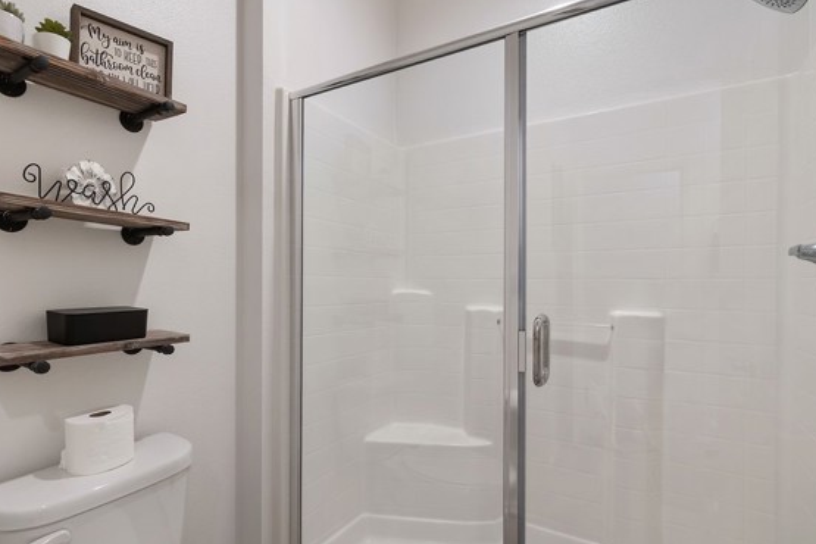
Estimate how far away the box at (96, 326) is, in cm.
106.1
